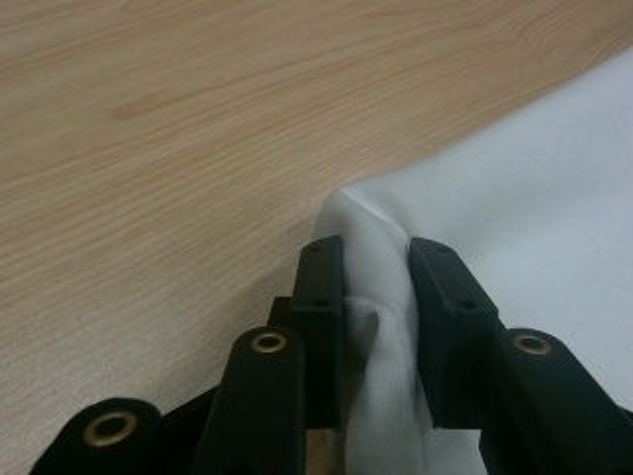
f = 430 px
- What distance is the white cloth near 604,218 from the camera at?
- approx. 13cm
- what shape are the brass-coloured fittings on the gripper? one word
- Round
- How far from pixel 376,66 is the white cloth near 604,218?
- approx. 10cm
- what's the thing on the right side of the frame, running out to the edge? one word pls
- Cloth
- the depth at pixel 418,70?
- approx. 17cm
- How far is pixel 97,97 from me, looking through this camera?
- approx. 15cm
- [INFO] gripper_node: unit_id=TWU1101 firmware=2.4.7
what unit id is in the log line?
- The unit id is TWU1101
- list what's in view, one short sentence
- A black two-finger gripper, a white cloth and a wood-grain surface.
